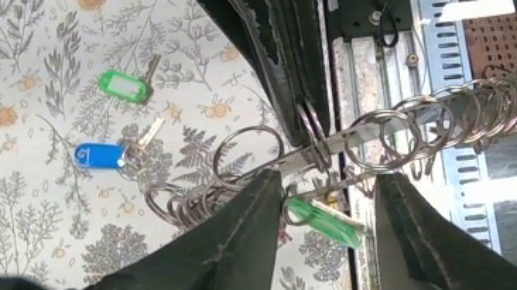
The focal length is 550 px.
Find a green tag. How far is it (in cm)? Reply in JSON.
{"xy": [116, 84], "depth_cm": 53.0}
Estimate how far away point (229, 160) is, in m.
0.513
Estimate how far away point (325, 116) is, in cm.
15.2
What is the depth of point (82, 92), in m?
0.533
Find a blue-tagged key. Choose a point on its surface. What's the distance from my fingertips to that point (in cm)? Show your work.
Where the fingertips would meet: pixel (323, 182), depth: about 14.9 cm
Blue-tagged key: pixel (95, 156), depth: about 50.4 cm
Forward = object depth - fingertip depth = 50.4 - 14.9 = 35.5 cm
Right of the fingertips: about -22.0 cm
Down from the fingertips: about 2.1 cm
Distance = sqrt(forward^2 + right^2 + down^2) = sqrt(35.5^2 + (-22.0)^2 + 2.1^2) = 41.8 cm
